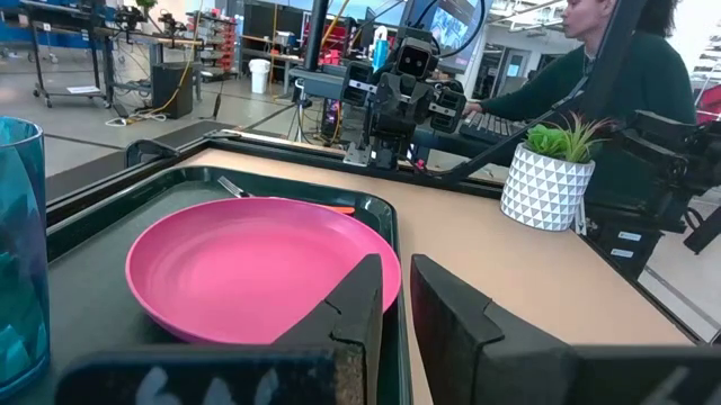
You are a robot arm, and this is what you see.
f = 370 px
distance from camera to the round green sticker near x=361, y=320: Not in the image.
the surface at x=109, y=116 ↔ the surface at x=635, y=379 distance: 5.05 m.
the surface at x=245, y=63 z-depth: 5.35 m.
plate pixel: x=254, y=270
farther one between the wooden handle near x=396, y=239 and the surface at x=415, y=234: Not in the image.
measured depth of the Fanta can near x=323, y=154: Not in this picture.
